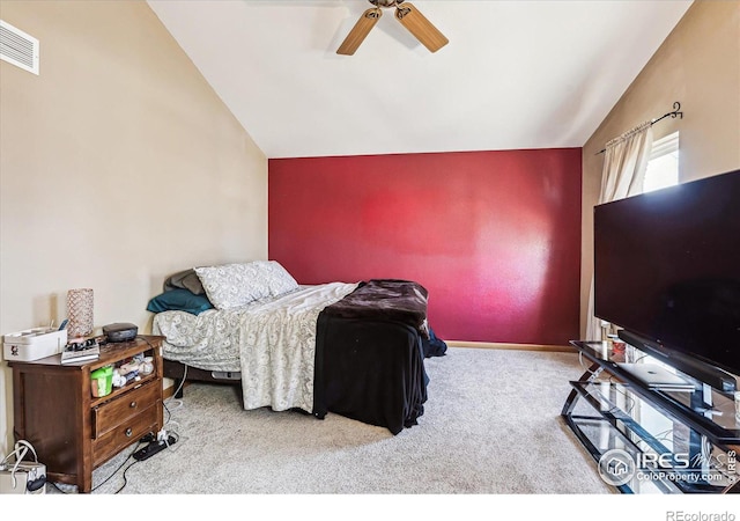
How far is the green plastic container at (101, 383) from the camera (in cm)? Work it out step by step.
Opposite edges: (101, 367), (101, 397)
Physical size ≈ 14.9 cm
Apparent size = 397 - 367 = 30 px
Focal length ≈ 330 px
Depth = focal length × physical size / apparent size = 330 × 14.9 / 30 = 163.9 cm
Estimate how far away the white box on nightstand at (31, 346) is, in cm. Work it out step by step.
Opposite edges: (2, 348), (67, 340)
Physical size ≈ 31.4 cm
Apparent size = √((67 - 2)² + (348 - 340)²) = 65 px
Depth = focal length × physical size / apparent size = 330 × 31.4 / 65 = 159.4 cm
